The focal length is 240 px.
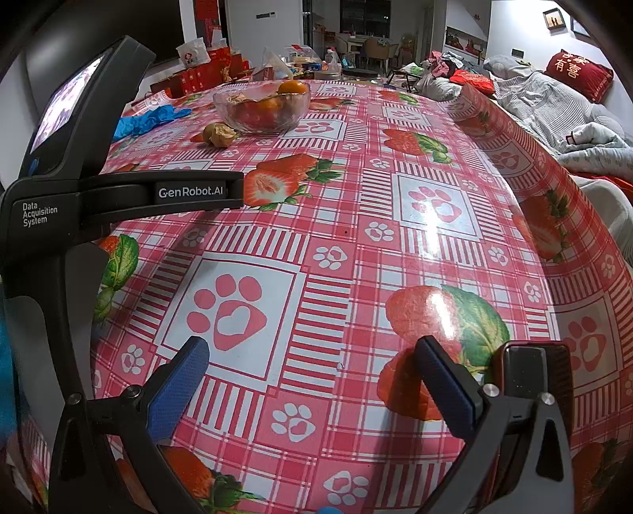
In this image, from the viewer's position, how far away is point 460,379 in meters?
0.07

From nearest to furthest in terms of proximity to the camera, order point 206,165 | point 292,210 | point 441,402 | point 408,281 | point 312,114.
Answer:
point 441,402 < point 408,281 < point 292,210 < point 206,165 < point 312,114

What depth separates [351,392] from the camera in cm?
10.1

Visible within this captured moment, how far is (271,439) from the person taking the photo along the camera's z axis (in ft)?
0.29

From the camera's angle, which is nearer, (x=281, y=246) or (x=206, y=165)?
(x=281, y=246)

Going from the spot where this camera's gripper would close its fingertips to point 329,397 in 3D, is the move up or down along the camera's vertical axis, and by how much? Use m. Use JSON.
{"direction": "down", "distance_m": 0.022}

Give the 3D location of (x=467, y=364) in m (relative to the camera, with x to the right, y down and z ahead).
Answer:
(0.085, 0.051, 0.104)

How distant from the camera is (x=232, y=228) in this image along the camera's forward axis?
163 millimetres

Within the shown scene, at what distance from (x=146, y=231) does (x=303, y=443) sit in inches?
7.44

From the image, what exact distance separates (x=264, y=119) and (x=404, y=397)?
0.29m

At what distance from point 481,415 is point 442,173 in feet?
0.75

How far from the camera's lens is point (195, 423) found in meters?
0.09

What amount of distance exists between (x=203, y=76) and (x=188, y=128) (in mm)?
2119

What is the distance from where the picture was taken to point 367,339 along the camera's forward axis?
0.12 metres

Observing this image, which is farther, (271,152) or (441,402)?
(271,152)

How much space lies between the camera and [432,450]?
0.262 ft

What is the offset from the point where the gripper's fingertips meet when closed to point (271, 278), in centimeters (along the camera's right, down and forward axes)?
(-2.3, -3.2, 0.9)

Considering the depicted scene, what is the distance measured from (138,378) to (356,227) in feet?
0.55

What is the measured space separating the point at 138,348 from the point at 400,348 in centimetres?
14.7

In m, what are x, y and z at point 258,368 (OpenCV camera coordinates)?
(-0.025, 0.047, 0.108)

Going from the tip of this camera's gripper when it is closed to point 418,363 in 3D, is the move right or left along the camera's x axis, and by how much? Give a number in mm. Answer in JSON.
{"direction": "right", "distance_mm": 51}

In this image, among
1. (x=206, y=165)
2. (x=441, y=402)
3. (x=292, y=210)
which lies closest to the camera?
(x=441, y=402)

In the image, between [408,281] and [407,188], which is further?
[407,188]

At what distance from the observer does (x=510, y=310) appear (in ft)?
0.39

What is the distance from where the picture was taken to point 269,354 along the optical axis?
0.11 m

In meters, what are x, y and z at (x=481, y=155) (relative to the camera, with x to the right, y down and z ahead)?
(0.231, -0.156, 0.241)

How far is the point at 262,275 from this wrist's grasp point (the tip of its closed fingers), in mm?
46
